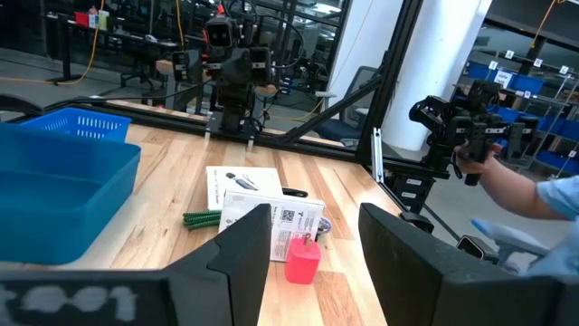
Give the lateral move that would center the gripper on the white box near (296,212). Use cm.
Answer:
Left by 0.5 cm.
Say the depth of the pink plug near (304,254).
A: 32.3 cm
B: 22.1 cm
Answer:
A: 32.3 cm
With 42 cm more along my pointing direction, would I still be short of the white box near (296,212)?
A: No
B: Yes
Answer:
A: No
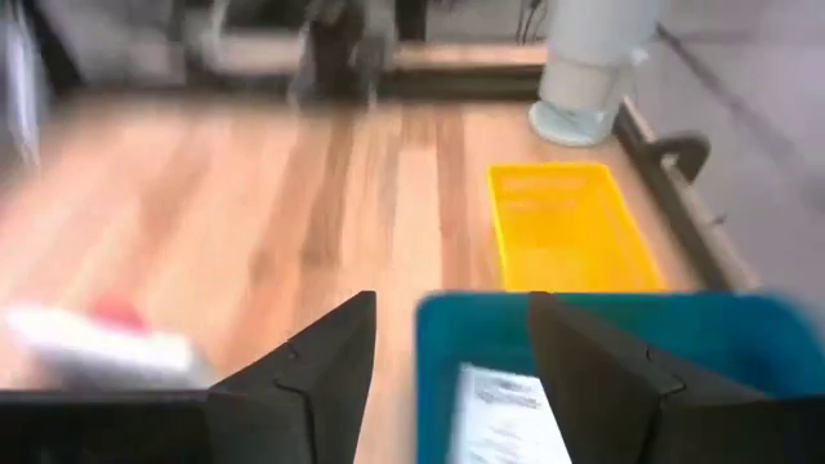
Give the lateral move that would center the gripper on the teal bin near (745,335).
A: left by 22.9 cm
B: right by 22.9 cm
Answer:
B: right by 22.9 cm
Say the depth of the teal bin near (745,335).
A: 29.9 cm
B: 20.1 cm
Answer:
A: 29.9 cm
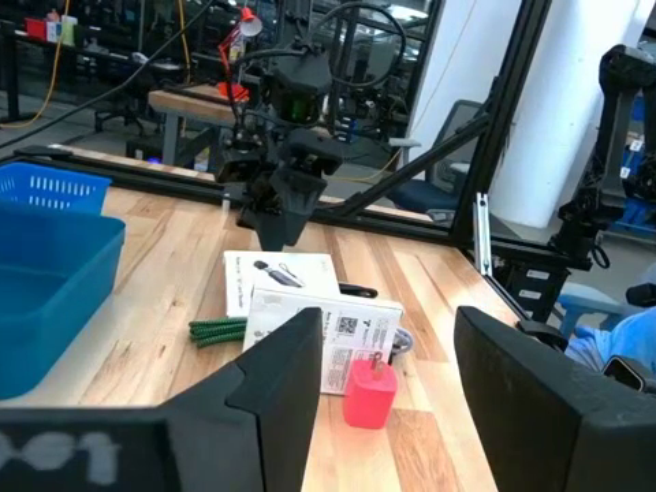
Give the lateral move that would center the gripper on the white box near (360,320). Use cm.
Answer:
Left by 0.5 cm.
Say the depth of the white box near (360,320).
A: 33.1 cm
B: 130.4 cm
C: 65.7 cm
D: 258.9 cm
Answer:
A: 33.1 cm
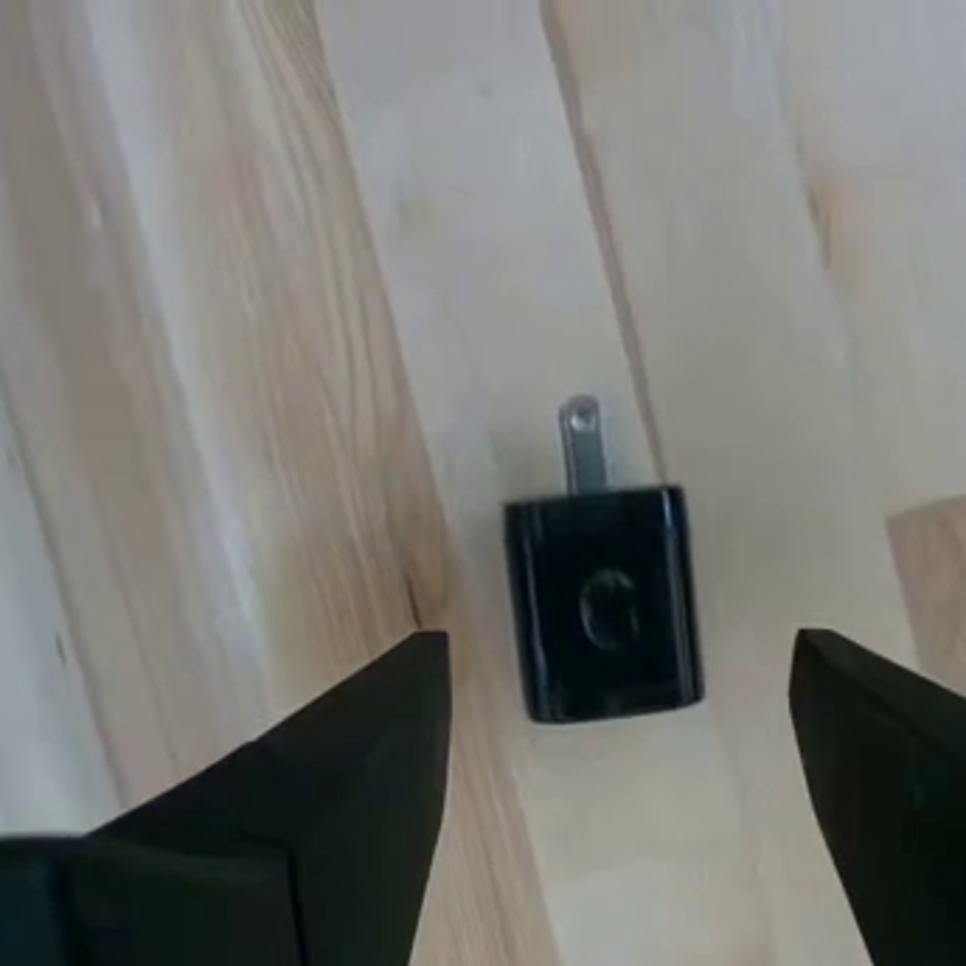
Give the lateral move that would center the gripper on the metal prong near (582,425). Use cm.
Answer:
Left by 0.3 cm.
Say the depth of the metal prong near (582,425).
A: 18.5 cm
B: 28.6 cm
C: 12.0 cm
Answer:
A: 18.5 cm
